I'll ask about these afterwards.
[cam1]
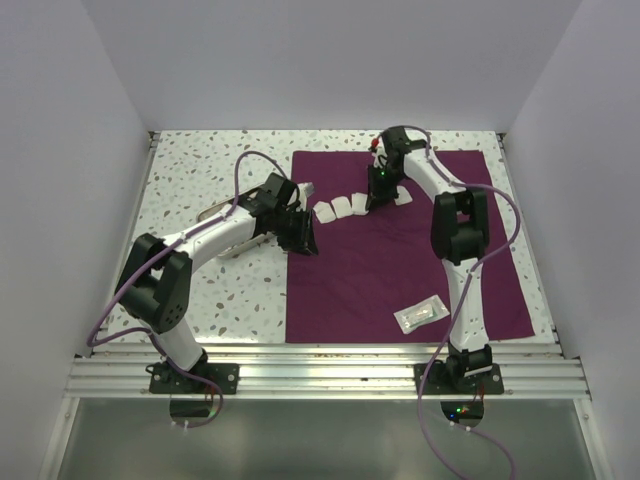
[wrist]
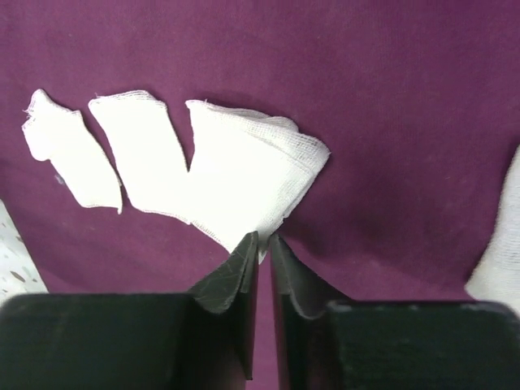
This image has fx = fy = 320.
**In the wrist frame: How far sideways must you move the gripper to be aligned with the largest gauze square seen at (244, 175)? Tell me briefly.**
For the largest gauze square seen at (244, 175): 0.8cm left.

